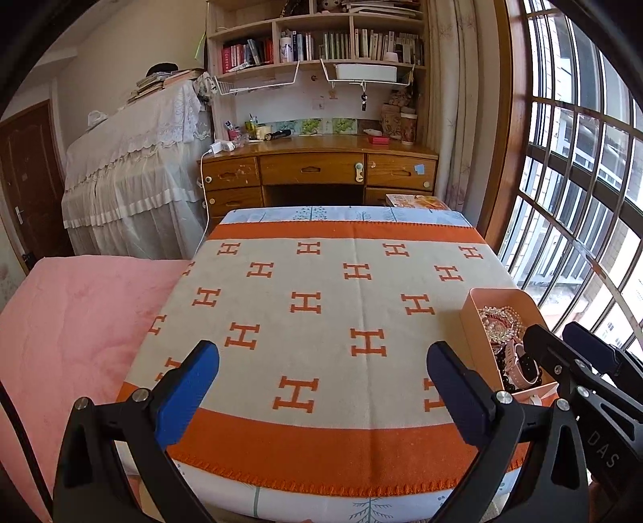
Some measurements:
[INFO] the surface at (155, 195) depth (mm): 1072
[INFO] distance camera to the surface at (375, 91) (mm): 1183
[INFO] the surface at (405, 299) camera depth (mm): 368
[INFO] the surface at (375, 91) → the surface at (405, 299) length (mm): 1418
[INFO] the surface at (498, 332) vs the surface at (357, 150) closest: surface at (498, 332)
